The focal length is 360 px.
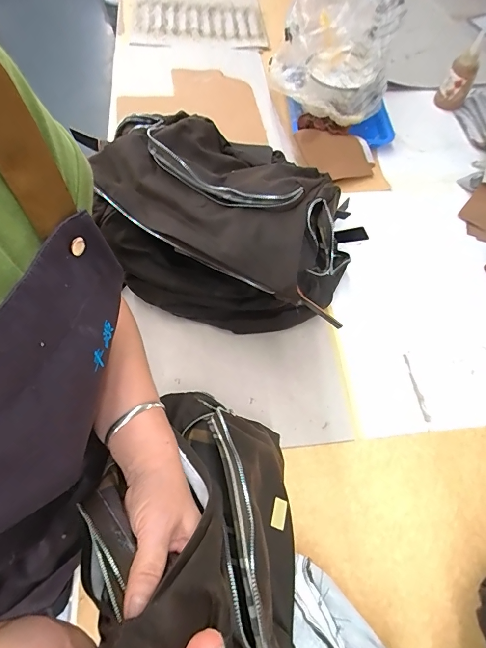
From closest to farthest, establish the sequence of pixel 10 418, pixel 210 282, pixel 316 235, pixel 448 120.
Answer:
pixel 10 418 → pixel 316 235 → pixel 210 282 → pixel 448 120

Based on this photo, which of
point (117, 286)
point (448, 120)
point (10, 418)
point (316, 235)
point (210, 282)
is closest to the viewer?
point (10, 418)

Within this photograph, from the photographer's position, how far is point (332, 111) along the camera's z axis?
0.70 metres

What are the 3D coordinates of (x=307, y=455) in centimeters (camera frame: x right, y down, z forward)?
(8.5, 17.5, 47.2)

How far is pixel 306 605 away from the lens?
334mm

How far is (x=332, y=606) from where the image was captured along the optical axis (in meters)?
0.34

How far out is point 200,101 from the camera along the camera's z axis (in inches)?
32.13

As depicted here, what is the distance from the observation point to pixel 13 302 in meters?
0.17

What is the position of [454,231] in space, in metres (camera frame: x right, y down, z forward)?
(0.400, -0.175, 0.674)

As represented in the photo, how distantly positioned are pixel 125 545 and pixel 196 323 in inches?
13.07

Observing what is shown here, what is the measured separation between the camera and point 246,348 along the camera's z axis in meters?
0.54

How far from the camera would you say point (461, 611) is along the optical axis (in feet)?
1.33

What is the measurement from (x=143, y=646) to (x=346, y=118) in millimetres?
815

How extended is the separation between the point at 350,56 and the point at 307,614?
89.2 cm

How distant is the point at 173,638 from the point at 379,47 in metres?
0.88

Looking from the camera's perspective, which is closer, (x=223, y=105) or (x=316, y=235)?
(x=316, y=235)

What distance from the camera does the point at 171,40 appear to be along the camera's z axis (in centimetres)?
91.2

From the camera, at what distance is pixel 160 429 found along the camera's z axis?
31.1cm

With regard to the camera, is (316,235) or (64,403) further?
(316,235)

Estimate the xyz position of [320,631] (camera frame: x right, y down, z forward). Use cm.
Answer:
(6.9, 27.5, 31.9)

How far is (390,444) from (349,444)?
0.05m

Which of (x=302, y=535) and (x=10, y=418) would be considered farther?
(x=302, y=535)

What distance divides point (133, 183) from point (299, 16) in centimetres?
52.6
